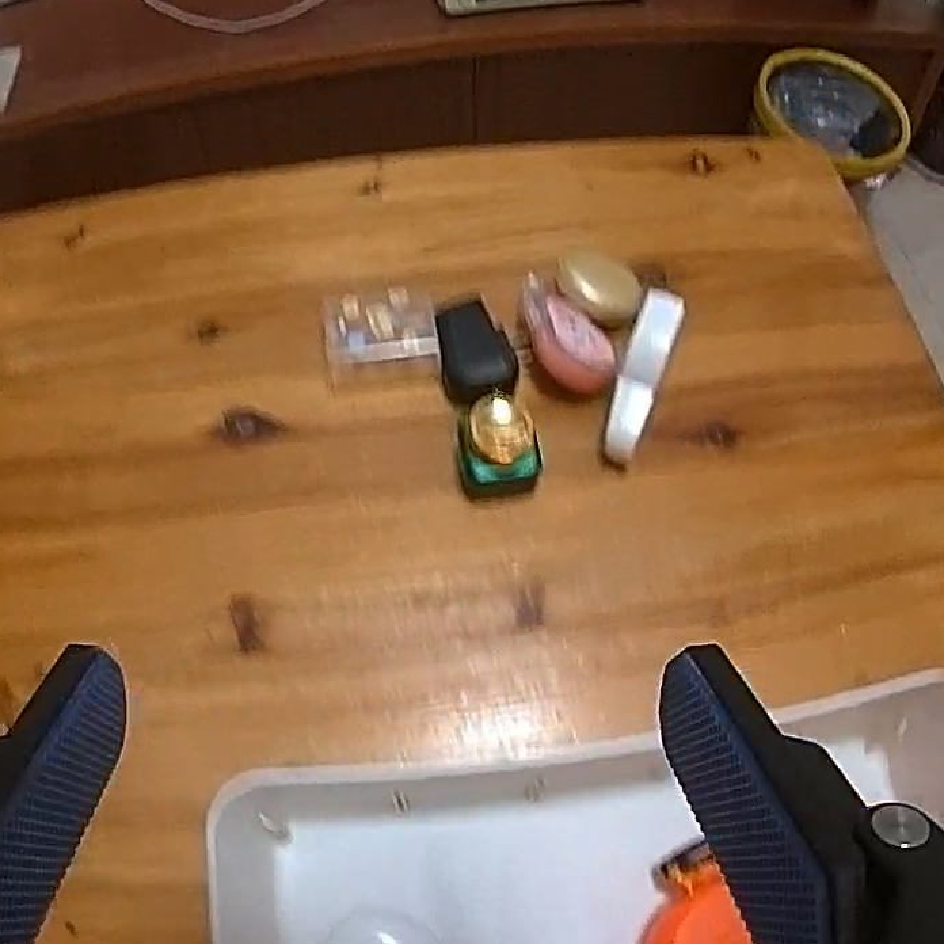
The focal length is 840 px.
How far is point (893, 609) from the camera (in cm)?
36.9
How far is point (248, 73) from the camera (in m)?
1.063
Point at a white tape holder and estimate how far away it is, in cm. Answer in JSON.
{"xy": [642, 373], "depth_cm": 39.8}
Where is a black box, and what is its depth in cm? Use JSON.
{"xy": [475, 349], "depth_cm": 43.0}
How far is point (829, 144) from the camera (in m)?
1.083
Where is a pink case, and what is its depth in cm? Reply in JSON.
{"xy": [570, 346], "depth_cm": 41.8}
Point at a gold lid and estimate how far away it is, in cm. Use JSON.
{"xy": [499, 448], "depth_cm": 38.5}
